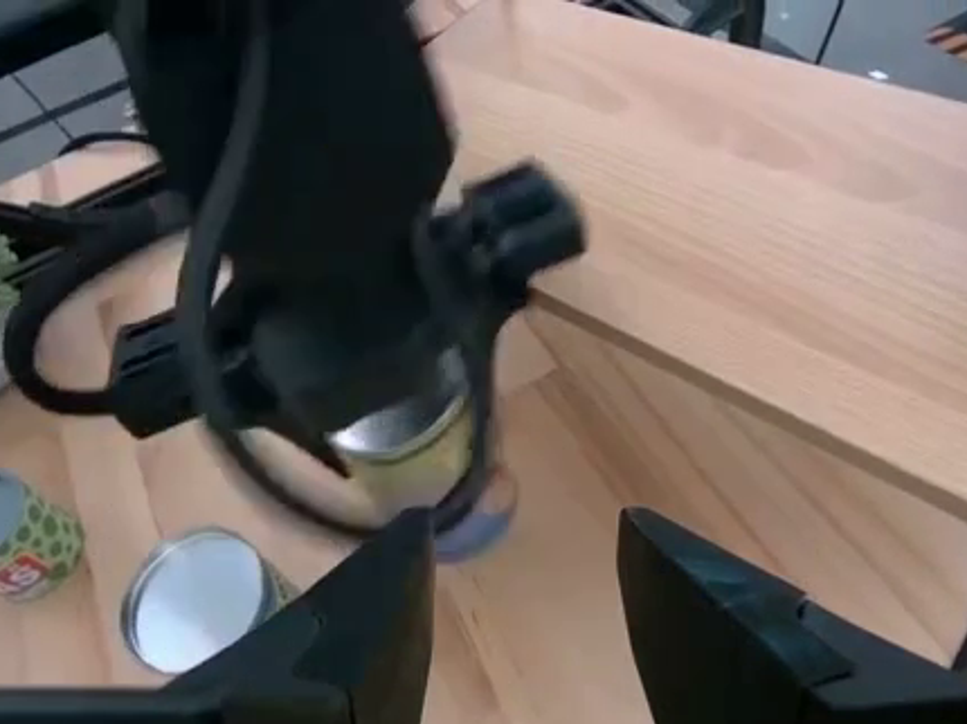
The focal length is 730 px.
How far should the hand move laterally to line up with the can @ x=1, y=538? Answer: Approximately 27.8 cm left.
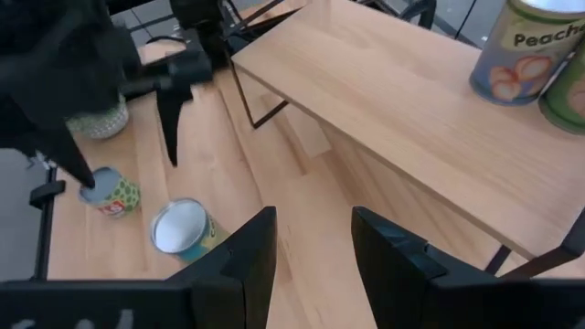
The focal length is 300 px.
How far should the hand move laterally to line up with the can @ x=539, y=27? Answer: Approximately 18.5 cm right.
